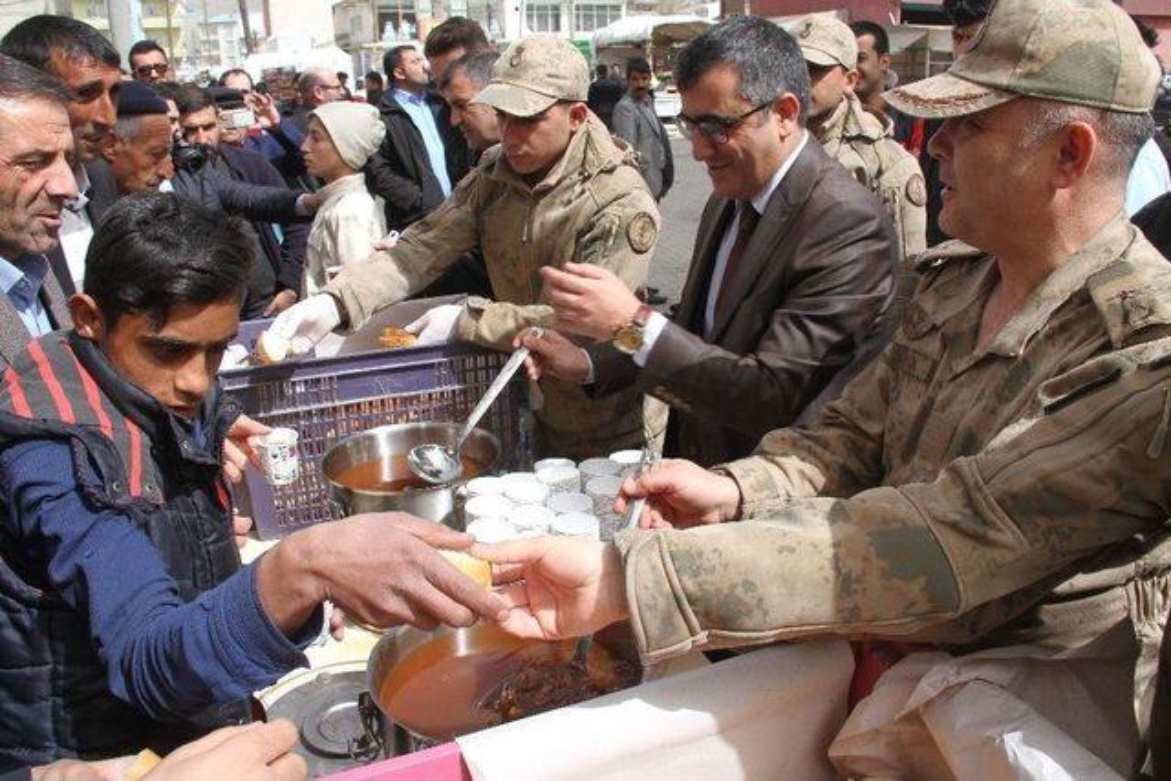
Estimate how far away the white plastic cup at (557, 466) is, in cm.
256.4
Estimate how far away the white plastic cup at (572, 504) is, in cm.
230.9
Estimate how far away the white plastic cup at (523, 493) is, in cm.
234.4
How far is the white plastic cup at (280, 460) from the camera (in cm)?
230.9
